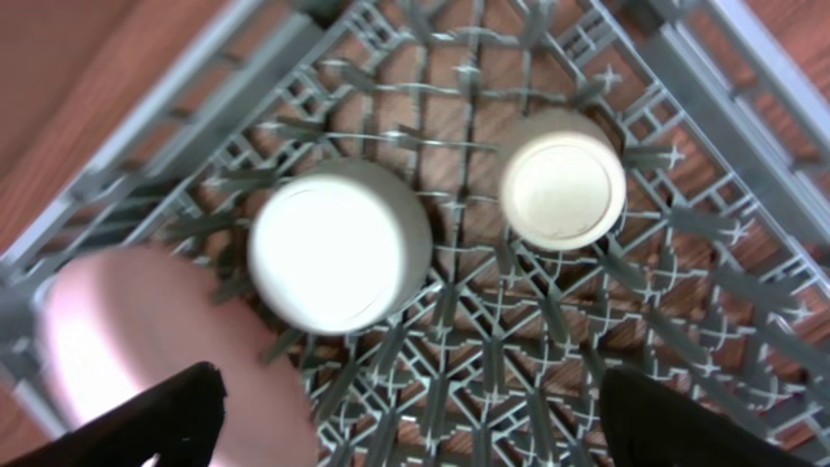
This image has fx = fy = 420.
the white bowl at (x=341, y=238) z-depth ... 251 mm
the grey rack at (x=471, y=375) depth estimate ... 334 mm
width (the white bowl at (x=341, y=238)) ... 116 mm
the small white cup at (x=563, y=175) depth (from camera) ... 193 mm
